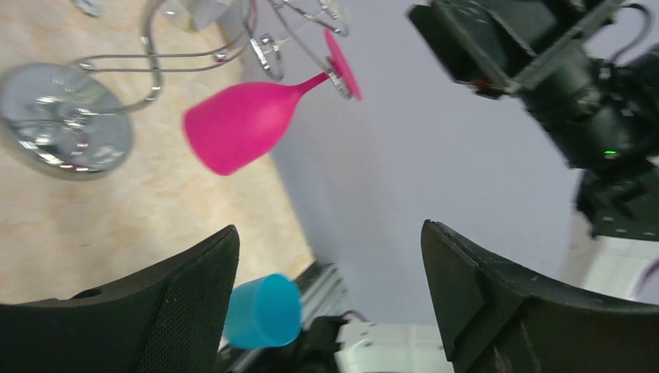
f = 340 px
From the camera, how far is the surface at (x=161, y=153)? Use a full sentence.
The camera's distance to the surface at (x=161, y=153) comes out to 0.520 m.
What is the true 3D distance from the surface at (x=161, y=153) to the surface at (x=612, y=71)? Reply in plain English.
Straight-line distance, the surface at (x=161, y=153) to the surface at (x=612, y=71): 0.558 m.
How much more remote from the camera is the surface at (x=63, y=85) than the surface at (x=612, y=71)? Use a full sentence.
The distance from the camera to the surface at (x=63, y=85) minus the distance to the surface at (x=612, y=71) comes out to 0.151 m.
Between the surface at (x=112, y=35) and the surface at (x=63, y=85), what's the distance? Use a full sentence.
As the crow flies, the surface at (x=112, y=35) to the surface at (x=63, y=85) is 0.140 m.
